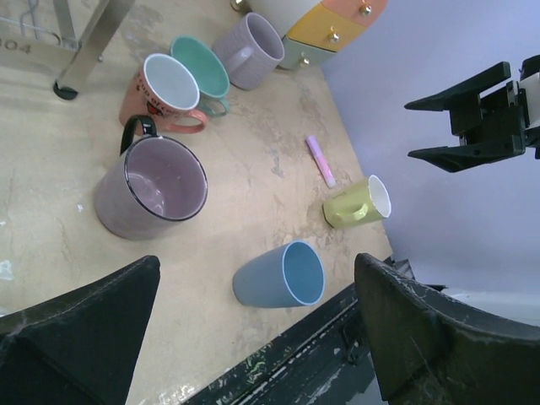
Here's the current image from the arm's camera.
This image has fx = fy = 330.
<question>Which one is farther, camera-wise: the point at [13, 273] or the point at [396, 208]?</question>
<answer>point at [396, 208]</answer>
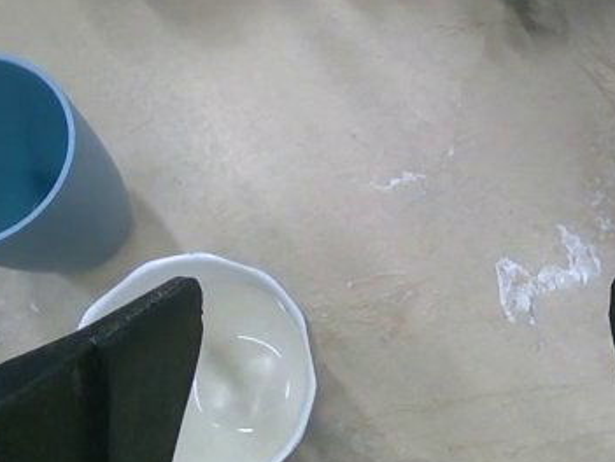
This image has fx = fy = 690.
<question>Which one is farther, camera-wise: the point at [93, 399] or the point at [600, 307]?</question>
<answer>point at [600, 307]</answer>
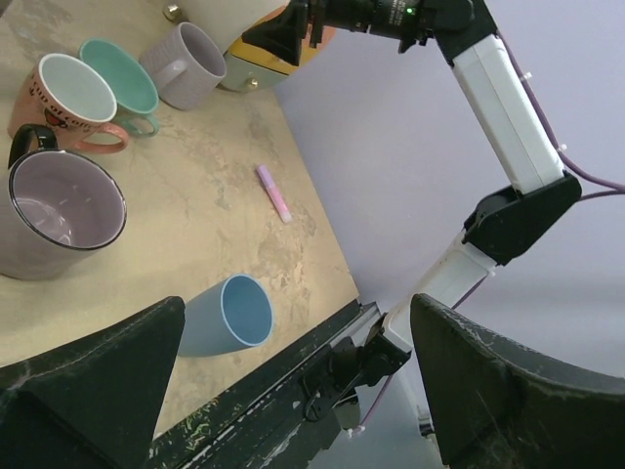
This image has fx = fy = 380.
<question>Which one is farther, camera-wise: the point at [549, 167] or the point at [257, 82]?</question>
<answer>point at [257, 82]</answer>
